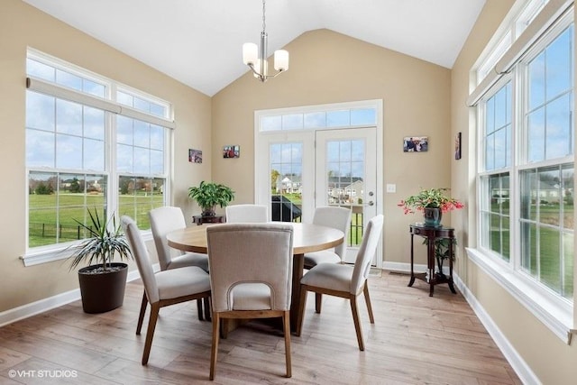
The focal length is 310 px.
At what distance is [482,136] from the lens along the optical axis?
9.45ft

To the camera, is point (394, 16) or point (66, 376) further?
point (394, 16)

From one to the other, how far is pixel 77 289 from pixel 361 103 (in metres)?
3.94

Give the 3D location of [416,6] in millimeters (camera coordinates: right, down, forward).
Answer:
(1214, -1767, 2910)

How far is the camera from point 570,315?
1.46 metres

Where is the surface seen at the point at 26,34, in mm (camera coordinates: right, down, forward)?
(-2198, -1324, 2566)

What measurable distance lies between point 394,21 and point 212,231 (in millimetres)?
3080

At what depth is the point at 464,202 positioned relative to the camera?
125 inches

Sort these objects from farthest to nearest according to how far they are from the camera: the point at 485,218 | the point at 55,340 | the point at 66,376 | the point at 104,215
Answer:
the point at 104,215
the point at 485,218
the point at 55,340
the point at 66,376

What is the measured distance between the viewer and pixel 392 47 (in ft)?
12.9

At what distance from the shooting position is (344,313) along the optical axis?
8.73 feet

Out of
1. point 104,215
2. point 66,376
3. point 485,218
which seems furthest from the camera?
point 104,215

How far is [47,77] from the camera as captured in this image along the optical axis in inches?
110

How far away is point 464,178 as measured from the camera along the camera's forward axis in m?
3.17

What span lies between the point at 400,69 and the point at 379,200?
1.73 meters

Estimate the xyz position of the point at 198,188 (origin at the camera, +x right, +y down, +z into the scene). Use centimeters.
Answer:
(-128, -5, 436)

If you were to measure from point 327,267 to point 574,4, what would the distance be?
195 cm

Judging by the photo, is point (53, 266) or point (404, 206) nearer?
point (53, 266)

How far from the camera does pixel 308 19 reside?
4.06 m

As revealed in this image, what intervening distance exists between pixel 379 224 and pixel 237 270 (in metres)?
1.05

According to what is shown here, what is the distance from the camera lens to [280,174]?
464cm

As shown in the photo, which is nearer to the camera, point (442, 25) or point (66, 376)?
point (66, 376)

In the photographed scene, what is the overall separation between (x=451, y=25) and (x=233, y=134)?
3.19 meters
